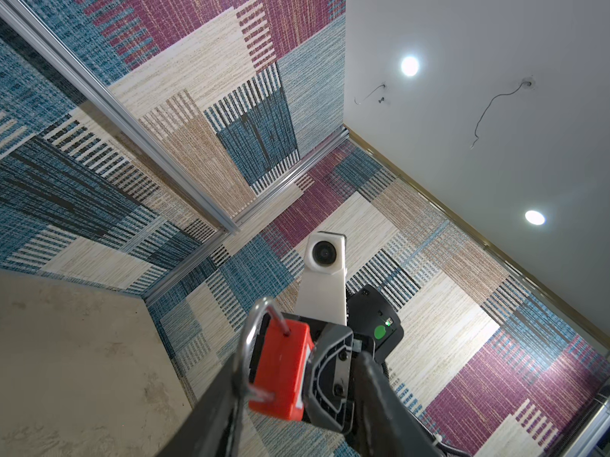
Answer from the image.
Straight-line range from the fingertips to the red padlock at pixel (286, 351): 3.4 cm.
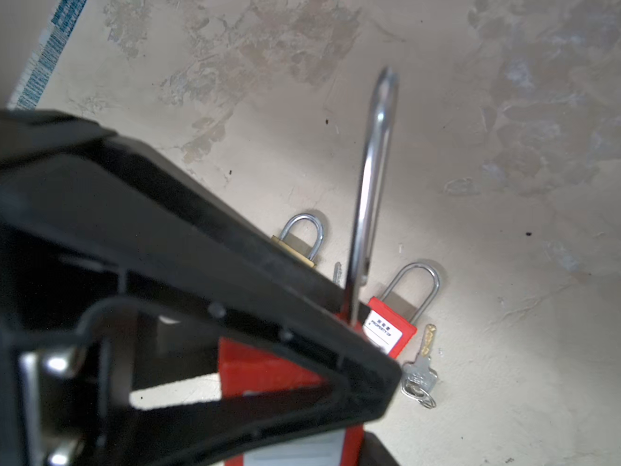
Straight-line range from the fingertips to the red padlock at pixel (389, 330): 16.9 cm.
